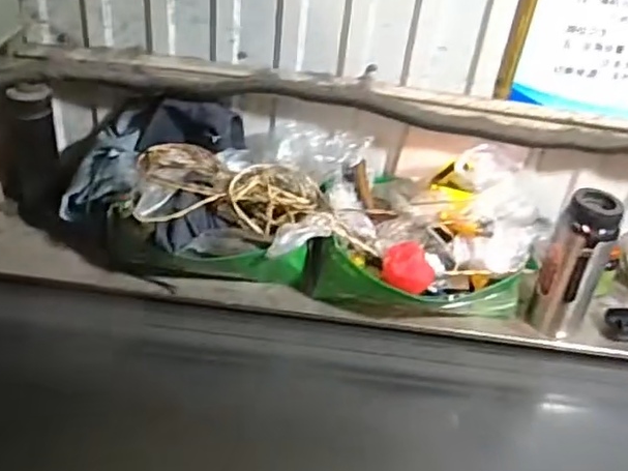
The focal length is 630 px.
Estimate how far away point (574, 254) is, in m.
0.854
